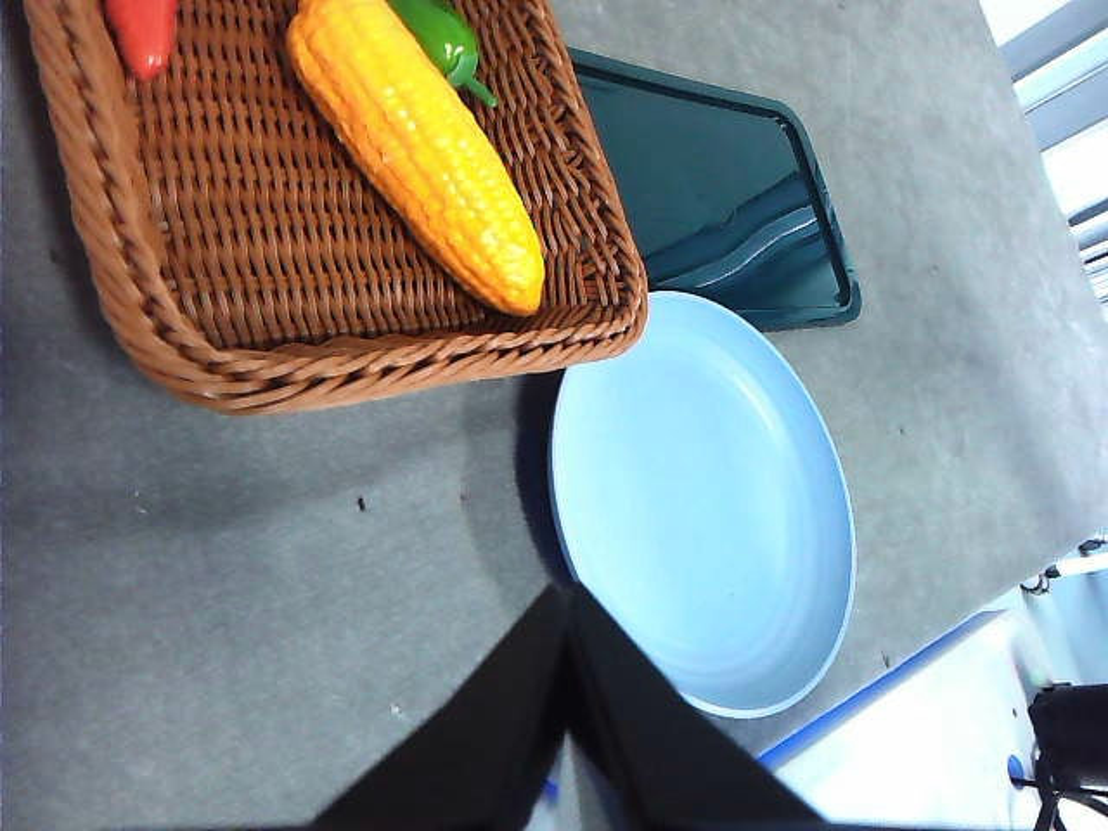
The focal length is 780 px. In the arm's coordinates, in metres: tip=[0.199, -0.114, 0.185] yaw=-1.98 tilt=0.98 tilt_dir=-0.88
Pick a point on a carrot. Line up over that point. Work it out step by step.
Carrot: pixel (141, 30)
Where the gripper would land: (265, 718)
Error right in the image ≈ -0.089 m
Error up in the image ≈ 0.202 m
Image right, in the arm's axes = (cos(yaw), sin(yaw)) = (cos(-1.98), sin(-1.98)) = (-0.398, -0.917)
Image up, in the arm's axes = (-sin(yaw), cos(yaw)) = (0.917, -0.398)
Move = error right × image right + error up × image up = -0.089 × (-0.398, -0.917) + 0.202 × (0.917, -0.398) = (0.221, 0.001) m
Goal = tip + move = (0.199, -0.114) + (0.221, 0.001) = (0.420, -0.113) m
Distance to move = √(0.221² + 0.001²) = 0.221 m
Lined up before moving (within 0.02 m)? 0.221 ≥ 0.02, so no
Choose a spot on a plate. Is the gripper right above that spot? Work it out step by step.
Plate: pixel (698, 485)
Where the gripper would land: (265, 718)
Error right in the image ≈ 0.193 m
Error up in the image ≈ 0.122 m
Image right, in the arm's axes = (cos(yaw), sin(yaw)) = (cos(-1.98), sin(-1.98)) = (-0.398, -0.917)
Image up, in the arm's axes = (-sin(yaw), cos(yaw)) = (0.917, -0.398)
Move = error right × image right + error up × image up = 0.193 × (-0.398, -0.917) + 0.122 × (0.917, -0.398) = (0.035, -0.226) m
Goal = tip + move = (0.199, -0.114) + (0.035, -0.226) = (0.234, -0.340) m
Distance to move = √(0.035² + (-0.226)²) = 0.229 m
Lined up (within 0.02 m)? 0.229 ≥ 0.02, so no
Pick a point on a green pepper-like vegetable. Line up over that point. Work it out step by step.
Green pepper-like vegetable: pixel (440, 30)
Where the gripper would land: (265, 718)
Error right in the image ≈ 0.007 m
Error up in the image ≈ 0.256 m
Image right, in the arm's axes = (cos(yaw), sin(yaw)) = (cos(-1.98), sin(-1.98)) = (-0.398, -0.917)
Image up, in the arm's axes = (-sin(yaw), cos(yaw)) = (0.917, -0.398)
Move = error right × image right + error up × image up = 0.007 × (-0.398, -0.917) + 0.256 × (0.917, -0.398) = (0.232, -0.108) m
Goal = tip + move = (0.199, -0.114) + (0.232, -0.108) = (0.431, -0.222) m
Distance to move = √(0.232² + (-0.108)²) = 0.256 m
Lined up before moving (within 0.02 m)? 0.256 ≥ 0.02, so no
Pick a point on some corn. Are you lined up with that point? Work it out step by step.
Corn: pixel (393, 111)
Where the gripper would land: (265, 718)
Error right in the image ≈ -0.007 m, after correcting for the viewing angle (in raw pixels, the point is right of the landing spot)
Error up in the image ≈ 0.202 m
Image right, in the arm's axes = (cos(yaw), sin(yaw)) = (cos(-1.98), sin(-1.98)) = (-0.398, -0.917)
Image up, in the arm's axes = (-sin(yaw), cos(yaw)) = (0.917, -0.398)
Move = error right × image right + error up × image up = -0.007 × (-0.398, -0.917) + 0.202 × (0.917, -0.398) = (0.188, -0.074) m
Goal = tip + move = (0.199, -0.114) + (0.188, -0.074) = (0.387, -0.188) m
Distance to move = √(0.188² + (-0.074)²) = 0.202 m
Lined up (within 0.02 m)? 0.202 ≥ 0.02, so no
